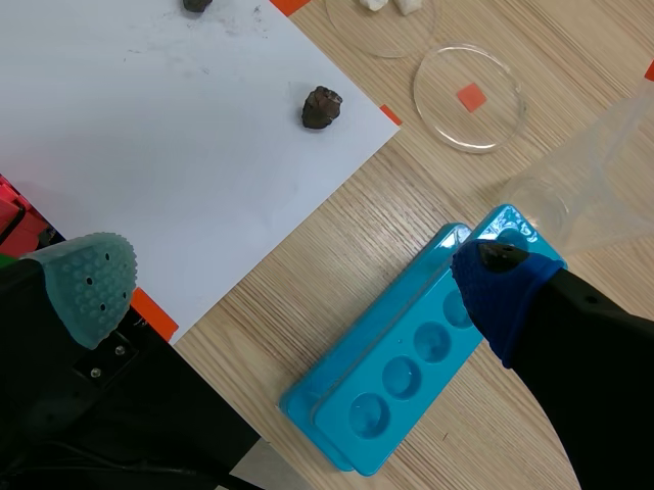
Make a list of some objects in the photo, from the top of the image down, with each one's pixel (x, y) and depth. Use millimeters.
- clear petri dish: [385, 32]; 311 mm
- clear petri dish: [466, 95]; 314 mm
- dark brown rock: [322, 106]; 265 mm
- white paper sheet: [203, 142]; 264 mm
- clear plastic cup: [596, 190]; 216 mm
- blue plastic tray: [360, 401]; 202 mm

